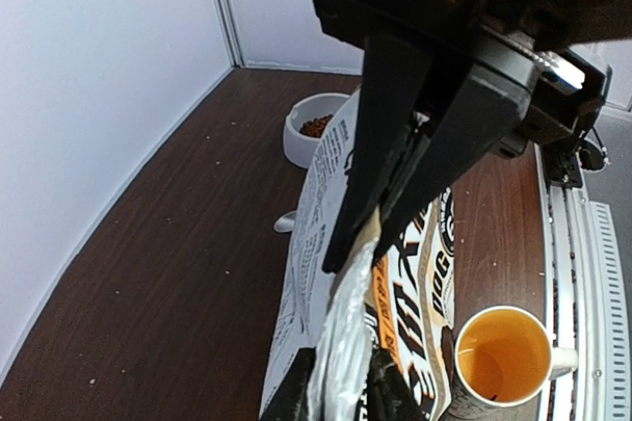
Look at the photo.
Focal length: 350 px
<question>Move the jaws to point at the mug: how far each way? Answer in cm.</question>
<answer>Shift 17.0 centimetres to the right and 20.8 centimetres down.</answer>
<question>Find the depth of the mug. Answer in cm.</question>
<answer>Close to 30.8 centimetres.</answer>
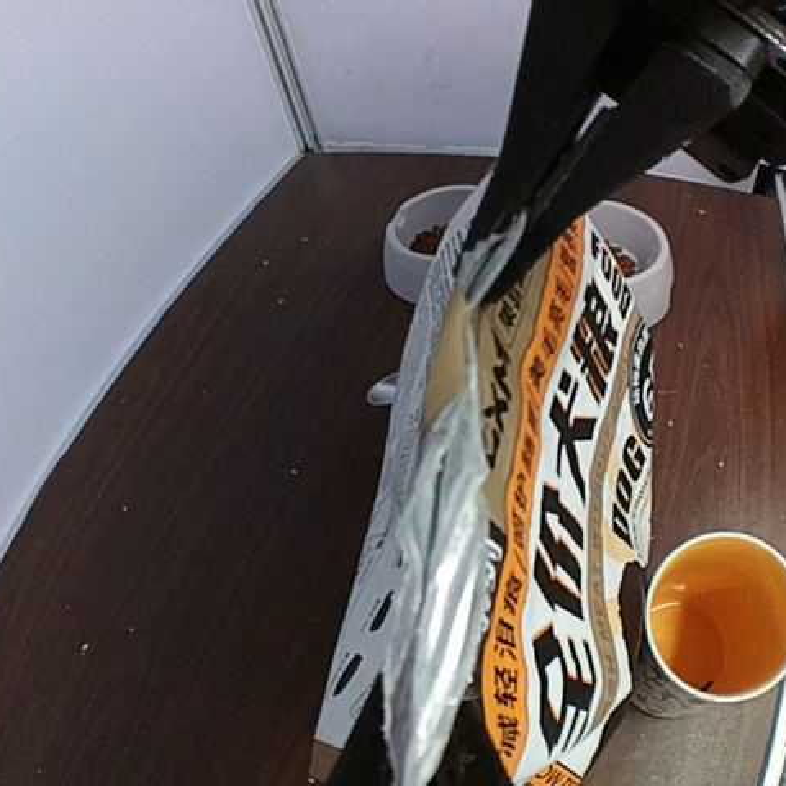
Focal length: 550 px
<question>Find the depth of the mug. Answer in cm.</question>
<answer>Close to 29.7 centimetres.</answer>
